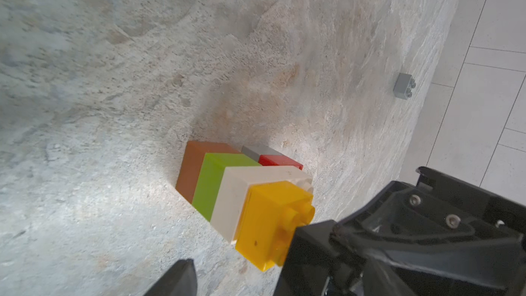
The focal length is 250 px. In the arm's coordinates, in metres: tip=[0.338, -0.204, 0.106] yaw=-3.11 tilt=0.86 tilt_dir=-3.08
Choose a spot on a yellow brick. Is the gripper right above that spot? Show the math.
Yellow brick: pixel (270, 221)
Going straight down, the gripper lands at: (165, 172)
Offset right in the image ≈ 0.012 m
Offset up in the image ≈ 0.002 m
Image right, in the arm's axes = (cos(yaw), sin(yaw)) = (cos(-3.11), sin(-3.11)) = (-1.000, -0.032)
Image up, in the arm's axes = (-sin(yaw), cos(yaw)) = (0.032, -1.000)
Move = offset right · image right + offset up · image up = 0.012 · (-1.000, -0.032) + 0.002 · (0.032, -1.000) = (-0.012, -0.002) m
Goal = tip + move = (0.338, -0.204) + (-0.012, -0.002) = (0.326, -0.206) m
Length of the move = √((-0.012)² + (-0.002)²) = 0.012 m
Lined up (within 0.02 m)? 0.012 < 0.02, so yes
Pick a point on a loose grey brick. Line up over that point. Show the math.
Loose grey brick: pixel (404, 86)
Going straight down, the gripper lands at: (165, 172)
Offset right in the image ≈ 0.380 m
Offset up in the image ≈ -0.037 m, ignoring height (the point only appears above the landing spot because of the viewpoint)
Image right, in the arm's axes = (cos(yaw), sin(yaw)) = (cos(-3.11), sin(-3.11)) = (-1.000, -0.032)
Image up, in the arm's axes = (-sin(yaw), cos(yaw)) = (0.032, -1.000)
Move = offset right · image right + offset up · image up = 0.380 · (-1.000, -0.032) + (-0.037) · (0.032, -1.000) = (-0.381, 0.025) m
Goal = tip + move = (0.338, -0.204) + (-0.381, 0.025) = (-0.043, -0.179) m
Length of the move = √((-0.381)² + 0.025²) = 0.382 m
Lined up before moving (within 0.02 m)? 0.382 ≥ 0.02, so no
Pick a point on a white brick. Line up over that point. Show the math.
White brick: pixel (239, 193)
Going straight down, the gripper lands at: (165, 172)
Offset right in the image ≈ 0.012 m
Offset up in the image ≈ 0.006 m, ignoring height (the point only appears below the landing spot because of the viewpoint)
Image right, in the arm's axes = (cos(yaw), sin(yaw)) = (cos(-3.11), sin(-3.11)) = (-1.000, -0.032)
Image up, in the arm's axes = (-sin(yaw), cos(yaw)) = (0.032, -1.000)
Move = offset right · image right + offset up · image up = 0.012 · (-1.000, -0.032) + 0.006 · (0.032, -1.000) = (-0.012, -0.006) m
Goal = tip + move = (0.338, -0.204) + (-0.012, -0.006) = (0.326, -0.210) m
Length of the move = √((-0.012)² + (-0.006)²) = 0.013 m
Lined up before moving (within 0.02 m)? 0.013 < 0.02, so yes
